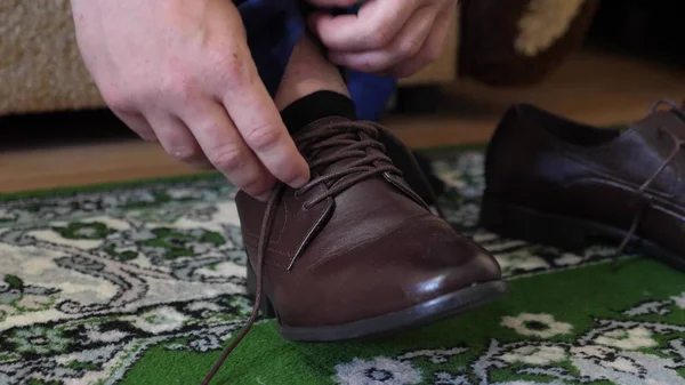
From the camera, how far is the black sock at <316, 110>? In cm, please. 79.4 cm
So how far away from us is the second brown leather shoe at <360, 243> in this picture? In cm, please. 73.8 cm
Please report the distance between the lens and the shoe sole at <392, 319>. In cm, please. 69.9 cm
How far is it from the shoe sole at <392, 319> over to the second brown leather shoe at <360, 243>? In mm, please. 62 mm
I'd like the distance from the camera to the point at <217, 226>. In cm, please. 103.9 cm
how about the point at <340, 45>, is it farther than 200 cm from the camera no
